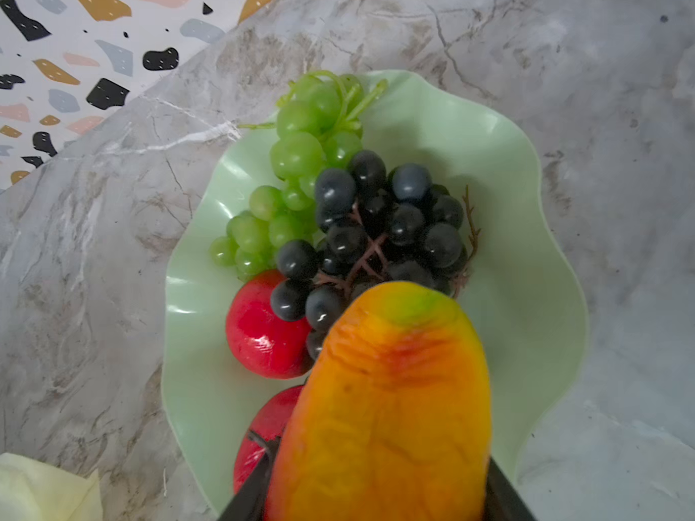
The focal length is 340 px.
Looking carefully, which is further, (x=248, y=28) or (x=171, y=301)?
(x=248, y=28)

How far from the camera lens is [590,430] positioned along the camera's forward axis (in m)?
0.15

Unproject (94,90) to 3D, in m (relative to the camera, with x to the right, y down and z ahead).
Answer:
(-0.320, -0.202, 0.461)

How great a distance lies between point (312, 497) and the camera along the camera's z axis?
0.07 metres

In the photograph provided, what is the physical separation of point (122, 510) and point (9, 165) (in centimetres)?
53.7

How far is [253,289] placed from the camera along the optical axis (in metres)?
0.19

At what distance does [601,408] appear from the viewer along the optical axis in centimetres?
15.1

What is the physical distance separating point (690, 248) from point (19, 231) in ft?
2.35

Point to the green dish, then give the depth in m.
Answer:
[526,274], 0.133 m

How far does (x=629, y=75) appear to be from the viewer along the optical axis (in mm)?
173

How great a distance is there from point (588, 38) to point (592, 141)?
62 mm

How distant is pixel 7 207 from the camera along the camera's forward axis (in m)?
0.55

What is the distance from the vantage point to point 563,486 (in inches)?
6.00

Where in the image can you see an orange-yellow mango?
(384, 421)

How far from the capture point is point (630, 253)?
0.16 m

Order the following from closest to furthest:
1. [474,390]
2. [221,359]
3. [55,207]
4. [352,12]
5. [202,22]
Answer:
[474,390] → [221,359] → [352,12] → [202,22] → [55,207]

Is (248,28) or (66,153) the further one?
(66,153)

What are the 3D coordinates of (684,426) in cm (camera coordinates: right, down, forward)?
(14.7, 6.7, 13.6)

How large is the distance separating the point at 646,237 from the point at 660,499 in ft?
0.36
